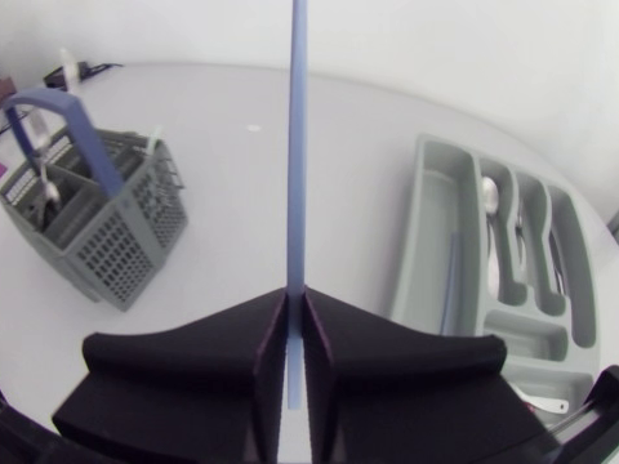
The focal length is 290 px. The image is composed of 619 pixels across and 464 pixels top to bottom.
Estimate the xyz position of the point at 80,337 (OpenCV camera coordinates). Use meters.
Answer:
(-0.249, 0.120, 0.235)

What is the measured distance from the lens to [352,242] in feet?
1.09

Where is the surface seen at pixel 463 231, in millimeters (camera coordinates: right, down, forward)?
(192, 1, 330)

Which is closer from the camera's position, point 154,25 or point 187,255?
point 187,255

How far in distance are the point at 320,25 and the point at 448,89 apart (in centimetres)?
31.8

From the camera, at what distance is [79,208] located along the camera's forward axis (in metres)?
0.22

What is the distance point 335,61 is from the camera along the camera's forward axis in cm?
58.9

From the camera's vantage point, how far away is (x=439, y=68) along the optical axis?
51.7cm

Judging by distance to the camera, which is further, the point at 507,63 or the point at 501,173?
the point at 507,63

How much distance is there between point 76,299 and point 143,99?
50.2 centimetres

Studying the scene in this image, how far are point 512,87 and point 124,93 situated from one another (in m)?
0.94

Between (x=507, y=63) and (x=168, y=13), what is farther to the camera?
(x=168, y=13)

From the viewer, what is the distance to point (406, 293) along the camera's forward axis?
0.806 feet

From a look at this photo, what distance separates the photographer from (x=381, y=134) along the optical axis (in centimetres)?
46.9

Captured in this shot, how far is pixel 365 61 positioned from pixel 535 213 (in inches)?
18.54

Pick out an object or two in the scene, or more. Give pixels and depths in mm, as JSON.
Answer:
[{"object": "table", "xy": [208, 128], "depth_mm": 470}]

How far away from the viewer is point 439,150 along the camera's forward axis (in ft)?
1.23

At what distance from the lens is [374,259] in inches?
12.50
